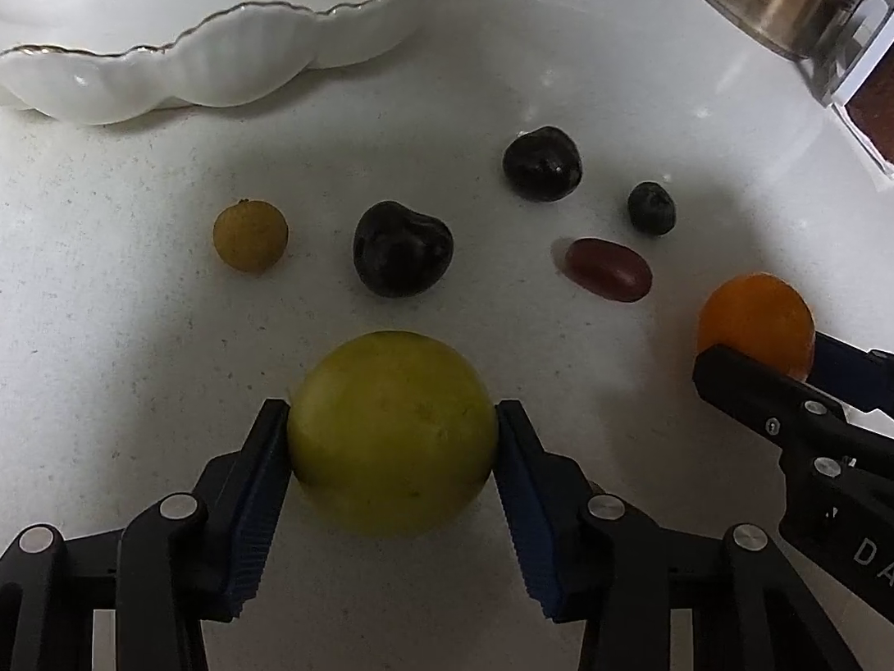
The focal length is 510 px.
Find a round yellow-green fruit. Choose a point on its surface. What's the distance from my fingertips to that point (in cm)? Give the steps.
Where the fingertips would meet: at (390, 414), depth ~ 13.1 cm
Round yellow-green fruit: at (388, 455), depth ~ 9.0 cm
Forward = object depth - fingertip depth = 9.0 - 13.1 = -4.1 cm
Right of the fingertips ~ 0.0 cm
Down from the fingertips ~ -0.3 cm
Distance = sqrt(forward**2 + right**2 + down**2) = sqrt((-4.1)**2 + 0.0**2 + (-0.3)**2) = 4.1 cm
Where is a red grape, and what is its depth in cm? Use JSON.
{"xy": [608, 269], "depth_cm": 15.8}
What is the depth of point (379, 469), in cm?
9.0
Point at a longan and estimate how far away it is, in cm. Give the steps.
Location: (250, 235)
Edges: (212, 226), (286, 245)
Size in pixels = sqrt((286 - 212)**2 + (245 - 226)**2) = 76 px
Real size ~ 2.3 cm
Distance = focal length * real size / size in pixels = 510 * 2.3 / 76 = 15.4 cm
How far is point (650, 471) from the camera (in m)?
0.138
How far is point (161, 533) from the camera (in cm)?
6.5
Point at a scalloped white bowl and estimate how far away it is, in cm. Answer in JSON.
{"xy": [201, 47], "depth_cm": 11.7}
